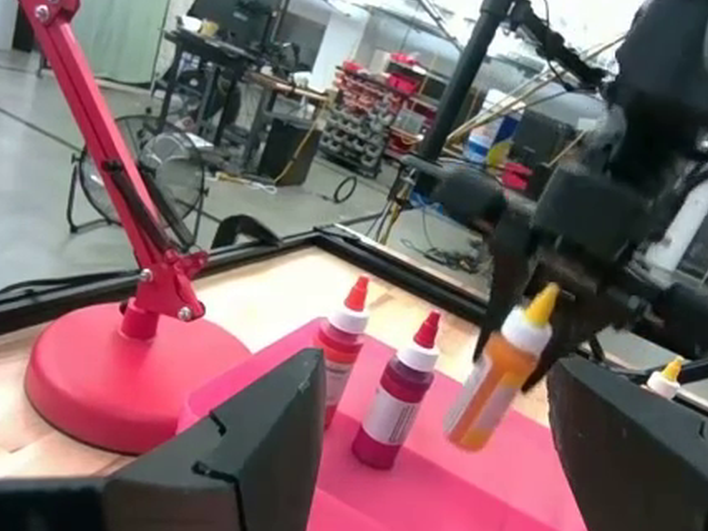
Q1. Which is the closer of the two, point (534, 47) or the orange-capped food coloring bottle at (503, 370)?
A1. The orange-capped food coloring bottle at (503, 370) is nearer the lens.

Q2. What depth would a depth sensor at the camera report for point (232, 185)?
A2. 3.60 metres from the camera.

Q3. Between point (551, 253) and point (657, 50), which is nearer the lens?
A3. Point (657, 50), I think.

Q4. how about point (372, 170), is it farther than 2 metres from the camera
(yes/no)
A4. Yes.

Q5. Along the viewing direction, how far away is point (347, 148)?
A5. Looks like 4.26 metres.

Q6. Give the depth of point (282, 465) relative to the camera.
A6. It's about 0.08 metres away.

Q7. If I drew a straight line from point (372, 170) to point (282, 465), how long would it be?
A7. ~4.21 metres

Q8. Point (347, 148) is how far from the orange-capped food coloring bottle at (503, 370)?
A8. It comes to 4.06 metres.

